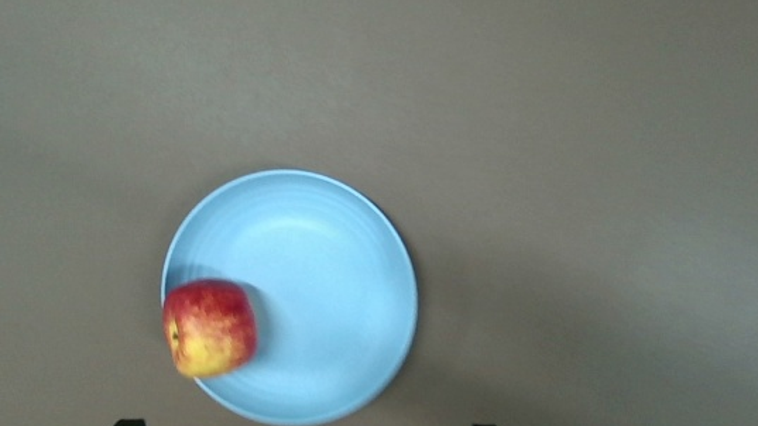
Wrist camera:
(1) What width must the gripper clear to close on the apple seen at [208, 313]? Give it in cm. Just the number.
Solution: 6.5
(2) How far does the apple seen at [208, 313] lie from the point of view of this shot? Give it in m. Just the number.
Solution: 0.385
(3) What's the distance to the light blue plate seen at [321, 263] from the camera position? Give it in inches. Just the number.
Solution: 16.9
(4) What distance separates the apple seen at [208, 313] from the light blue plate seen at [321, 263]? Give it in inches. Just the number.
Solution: 3.8
